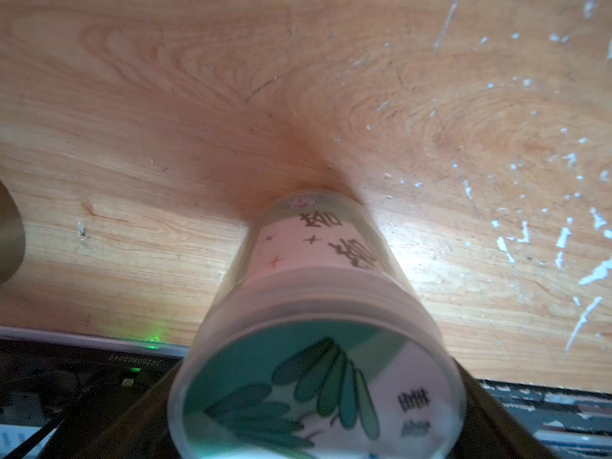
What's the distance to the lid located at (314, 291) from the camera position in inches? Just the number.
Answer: 2.2
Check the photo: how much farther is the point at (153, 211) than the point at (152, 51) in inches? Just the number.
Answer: 1.1
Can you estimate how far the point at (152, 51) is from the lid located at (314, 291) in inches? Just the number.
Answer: 5.3
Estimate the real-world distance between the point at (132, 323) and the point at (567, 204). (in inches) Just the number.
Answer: 11.5
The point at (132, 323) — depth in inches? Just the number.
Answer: 7.0
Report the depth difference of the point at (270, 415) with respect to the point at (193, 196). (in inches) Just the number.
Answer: -3.4
